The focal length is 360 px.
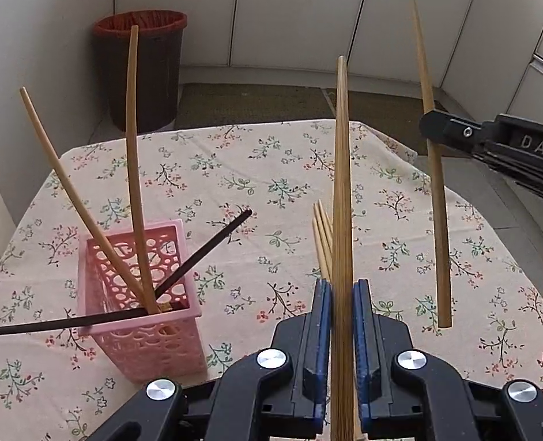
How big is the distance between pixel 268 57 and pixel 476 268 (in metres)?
0.986

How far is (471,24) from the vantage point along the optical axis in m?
0.969

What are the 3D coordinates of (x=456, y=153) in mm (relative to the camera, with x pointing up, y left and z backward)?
(216, -590, -1022)

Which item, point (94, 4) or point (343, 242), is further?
point (94, 4)

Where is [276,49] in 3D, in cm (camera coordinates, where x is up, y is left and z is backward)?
(55.9, 0.1, -108.0)

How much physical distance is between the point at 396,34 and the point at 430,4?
167mm

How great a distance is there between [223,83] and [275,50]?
21.0 cm

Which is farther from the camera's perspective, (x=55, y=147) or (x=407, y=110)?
(x=407, y=110)

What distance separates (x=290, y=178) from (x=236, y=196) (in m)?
0.074

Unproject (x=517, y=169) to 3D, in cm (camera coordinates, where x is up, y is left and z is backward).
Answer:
(2.2, -10.8, -12.9)

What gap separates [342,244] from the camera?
13.4cm

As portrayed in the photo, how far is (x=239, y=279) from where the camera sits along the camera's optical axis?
0.335 m

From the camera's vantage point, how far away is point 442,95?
1214 millimetres

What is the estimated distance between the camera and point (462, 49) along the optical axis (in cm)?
104.4

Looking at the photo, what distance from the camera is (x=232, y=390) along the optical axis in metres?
0.071

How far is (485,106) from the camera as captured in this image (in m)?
0.969

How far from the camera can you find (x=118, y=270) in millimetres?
227

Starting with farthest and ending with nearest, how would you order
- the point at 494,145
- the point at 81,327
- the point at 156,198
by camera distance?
the point at 156,198 > the point at 81,327 > the point at 494,145

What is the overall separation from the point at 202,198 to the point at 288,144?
14.5 centimetres

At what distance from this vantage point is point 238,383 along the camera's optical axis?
73 millimetres

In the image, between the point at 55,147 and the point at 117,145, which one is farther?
the point at 55,147

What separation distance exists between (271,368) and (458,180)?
39.57 inches

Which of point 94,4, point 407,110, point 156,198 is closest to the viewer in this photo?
point 156,198
